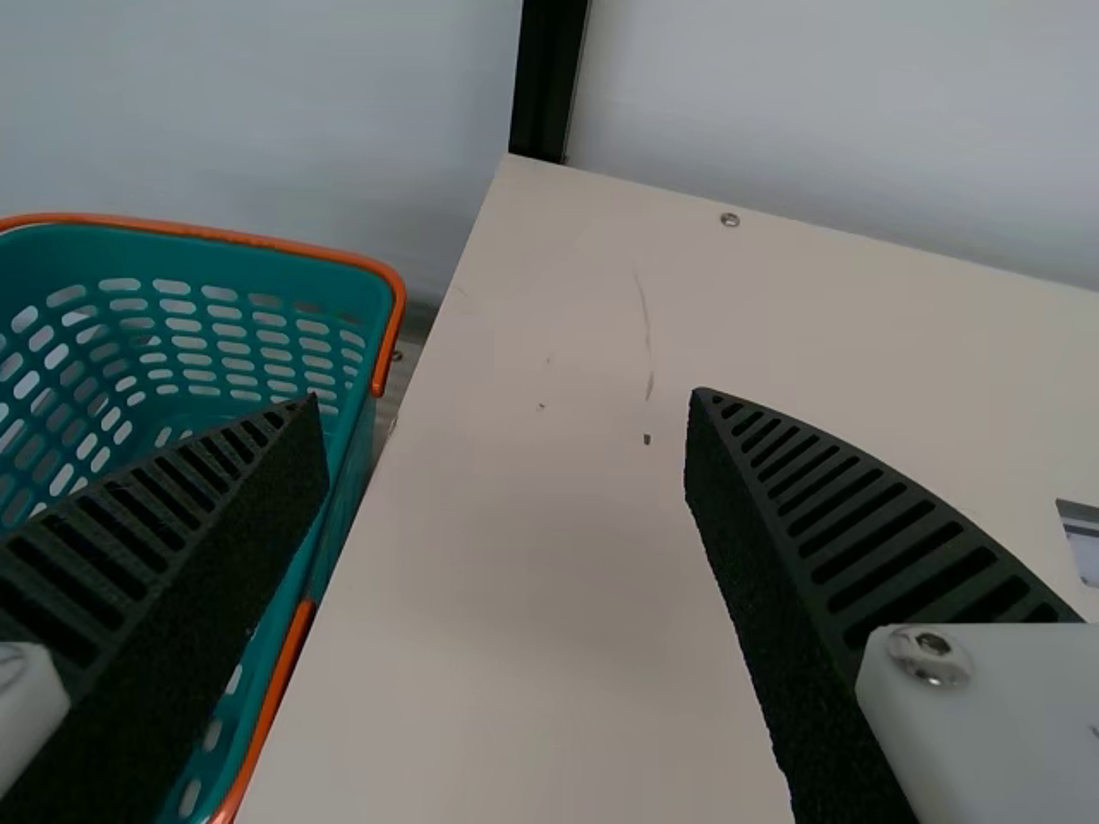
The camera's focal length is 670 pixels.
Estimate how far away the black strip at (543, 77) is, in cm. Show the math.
Real span ~ 4.2 cm
Edges: (515, 73), (576, 82)
Span in pixels = sqrt((576 - 515)**2 + (82 - 73)**2) = 62 px
Depth = focal length * real span / span in pixels = 670 * 4.2 / 62 = 45.4 cm
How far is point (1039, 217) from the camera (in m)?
0.509
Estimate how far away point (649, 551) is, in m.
0.318
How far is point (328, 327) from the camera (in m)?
0.505
